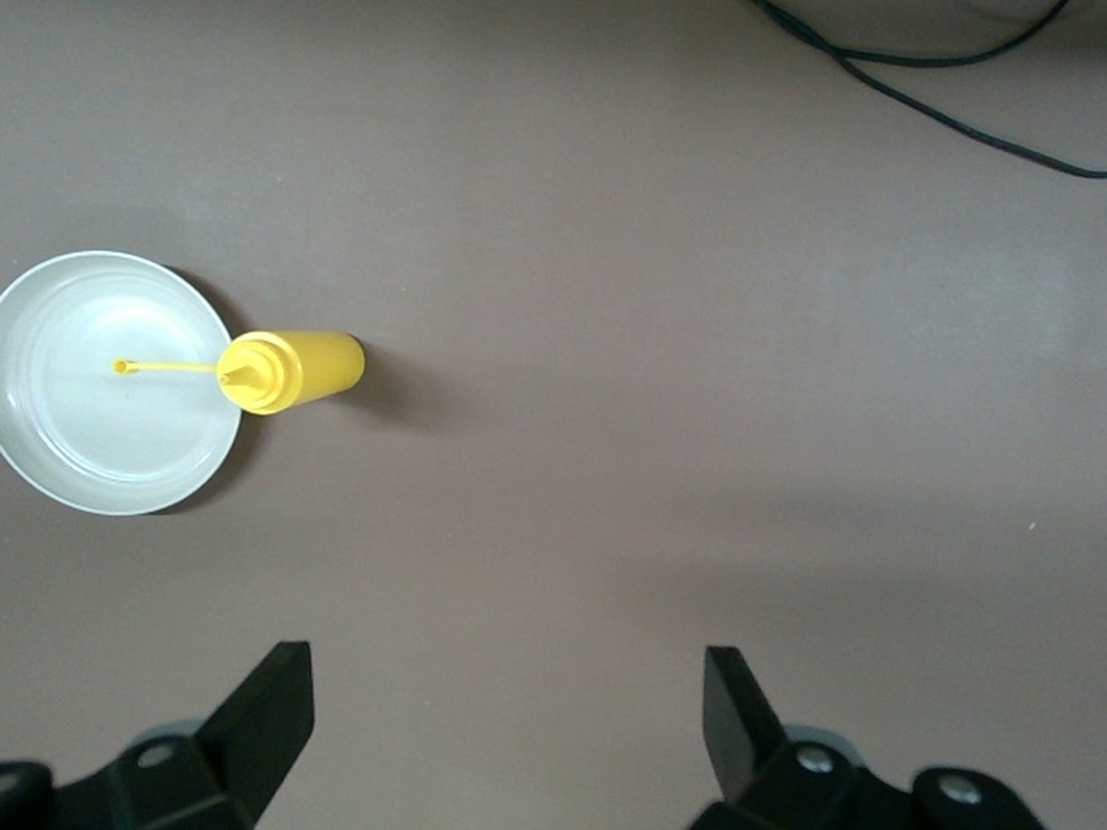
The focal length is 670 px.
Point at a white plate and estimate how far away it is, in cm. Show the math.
Pixel: (116, 445)
Opposite edges: (120, 255), (120, 514)
Apparent size = 514 − 255 = 259 px
Real size ≈ 19.6 cm
Depth = focal length × real size / apparent size = 670 × 19.6 / 259 = 50.7 cm
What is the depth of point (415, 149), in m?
0.501
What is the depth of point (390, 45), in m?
0.493
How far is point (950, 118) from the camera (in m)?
0.496
